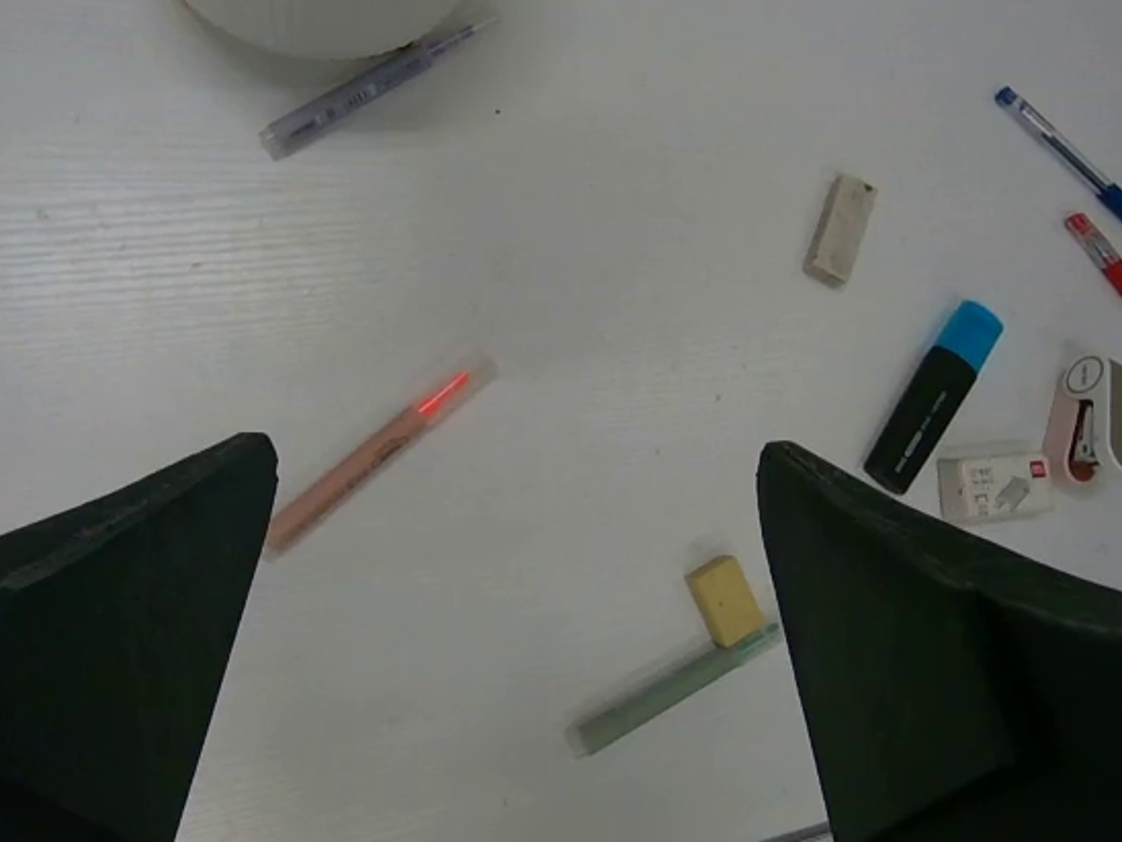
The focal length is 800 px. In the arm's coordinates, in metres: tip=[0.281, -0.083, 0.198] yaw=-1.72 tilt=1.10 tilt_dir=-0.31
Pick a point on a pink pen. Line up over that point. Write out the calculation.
Pink pen: at (375, 449)
Where the gripper would land: (396, 490)
Gap right in the image: about -0.008 m
Gap up in the image: about 0.016 m
Image right, in the arm's axes = (cos(yaw), sin(yaw)) = (cos(-1.72), sin(-1.72)) = (-0.149, -0.989)
Image up, in the arm's axes = (-sin(yaw), cos(yaw)) = (0.989, -0.149)
Move = gap right * image right + gap up * image up = -0.008 * (-0.149, -0.989) + 0.016 * (0.989, -0.149) = (0.017, 0.006) m
New position = tip + move = (0.281, -0.083) + (0.017, 0.006) = (0.298, -0.077) m
Distance to move = sqrt(0.017^2 + 0.006^2) = 0.018 m
Lined up already (within 0.02 m)? 0.018 < 0.02, so yes
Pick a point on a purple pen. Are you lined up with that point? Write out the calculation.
Purple pen: at (375, 89)
Where the gripper would land: (396, 490)
Gap right in the image: about -0.016 m
Gap up in the image: about 0.171 m
Image right, in the arm's axes = (cos(yaw), sin(yaw)) = (cos(-1.72), sin(-1.72)) = (-0.149, -0.989)
Image up, in the arm's axes = (-sin(yaw), cos(yaw)) = (0.989, -0.149)
Move = gap right * image right + gap up * image up = -0.016 * (-0.149, -0.989) + 0.171 * (0.989, -0.149) = (0.172, -0.010) m
New position = tip + move = (0.281, -0.083) + (0.172, -0.010) = (0.453, -0.093) m
Distance to move = sqrt(0.172^2 + (-0.010)^2) = 0.172 m
Lined up (within 0.02 m)? 0.172 >= 0.02, so no
